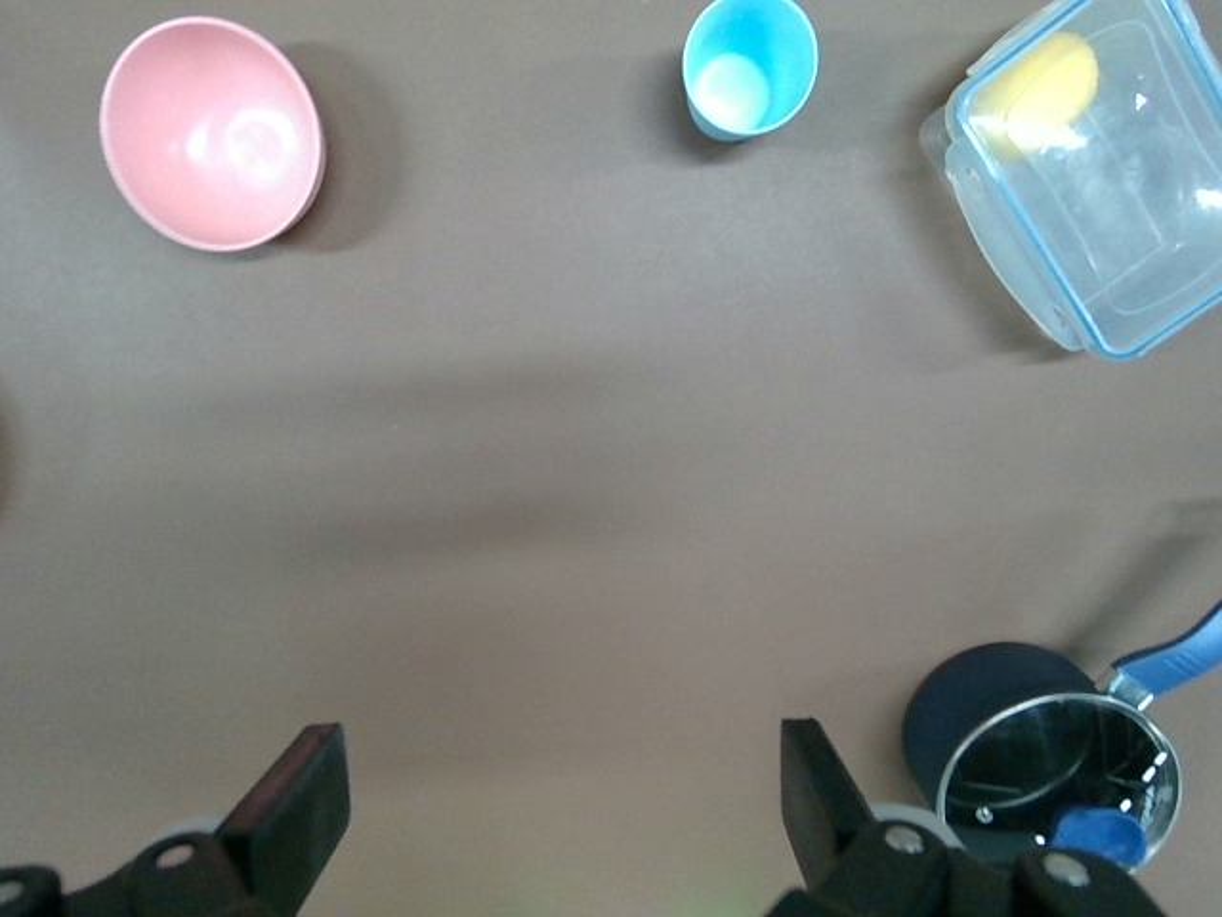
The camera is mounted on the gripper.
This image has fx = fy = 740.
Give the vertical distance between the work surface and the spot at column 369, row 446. 0.0 cm
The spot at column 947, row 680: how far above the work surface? 1.8 cm
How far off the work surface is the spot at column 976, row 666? 2.0 cm
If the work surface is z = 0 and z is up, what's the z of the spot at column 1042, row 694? 7.6 cm
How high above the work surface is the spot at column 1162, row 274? 5.1 cm
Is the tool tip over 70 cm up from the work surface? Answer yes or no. no
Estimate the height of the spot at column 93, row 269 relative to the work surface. 0.0 cm
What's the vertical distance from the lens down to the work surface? 54.2 cm
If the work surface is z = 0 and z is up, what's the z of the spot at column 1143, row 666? 7.2 cm
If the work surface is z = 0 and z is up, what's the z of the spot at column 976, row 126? 6.6 cm
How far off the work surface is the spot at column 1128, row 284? 5.4 cm
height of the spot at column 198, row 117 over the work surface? 1.5 cm
